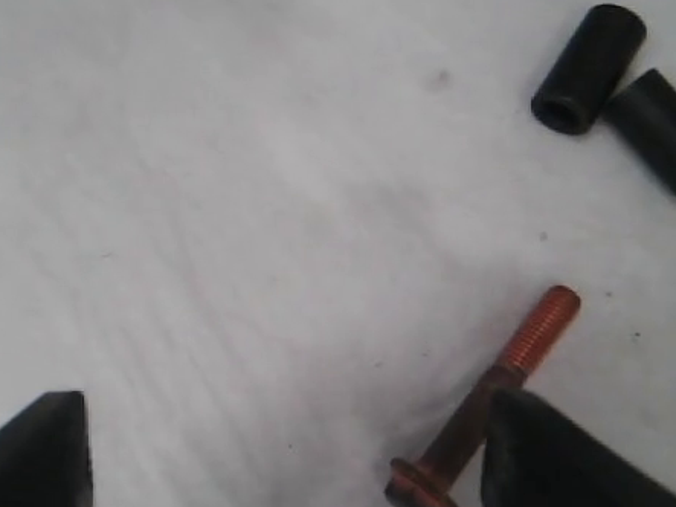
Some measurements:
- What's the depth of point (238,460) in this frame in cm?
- 20.1 cm
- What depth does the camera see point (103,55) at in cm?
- 21.7 cm
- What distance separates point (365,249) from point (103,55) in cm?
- 9.6 cm
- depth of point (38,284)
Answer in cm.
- 20.4 cm
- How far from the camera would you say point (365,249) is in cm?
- 21.4 cm
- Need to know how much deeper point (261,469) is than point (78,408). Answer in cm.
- 9.1 cm
